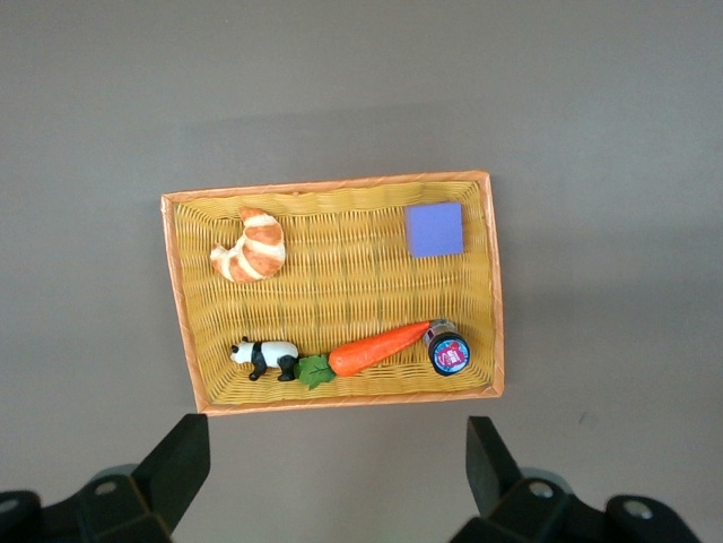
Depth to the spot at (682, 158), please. 57.7 cm
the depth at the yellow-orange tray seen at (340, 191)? 53.3 cm
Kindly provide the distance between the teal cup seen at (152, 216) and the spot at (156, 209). not in the image
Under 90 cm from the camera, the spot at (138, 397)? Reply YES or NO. YES
